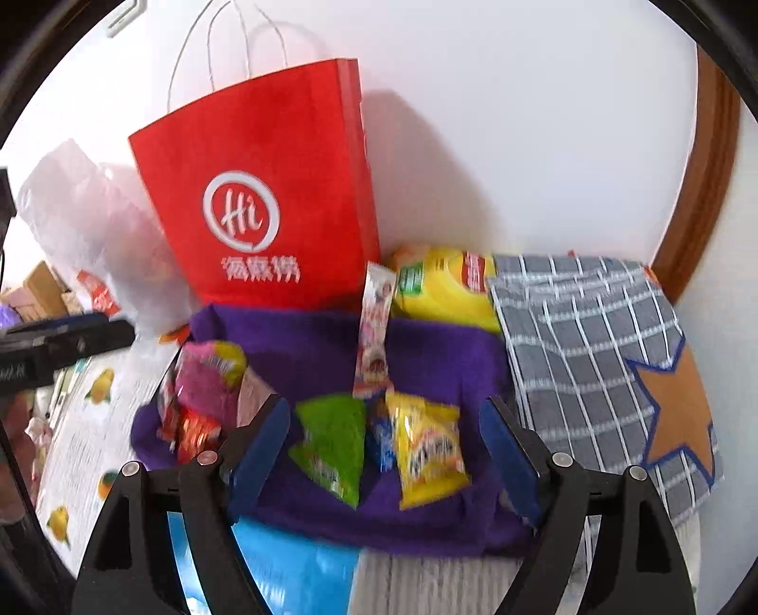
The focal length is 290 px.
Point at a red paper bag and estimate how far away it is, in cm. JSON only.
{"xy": [266, 189], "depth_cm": 20.8}
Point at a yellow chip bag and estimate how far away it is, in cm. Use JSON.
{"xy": [441, 284], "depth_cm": 30.9}
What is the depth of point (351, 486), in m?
0.191
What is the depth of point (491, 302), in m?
0.267
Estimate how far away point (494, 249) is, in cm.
36.0
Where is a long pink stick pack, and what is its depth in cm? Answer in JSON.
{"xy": [374, 331], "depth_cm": 26.9}
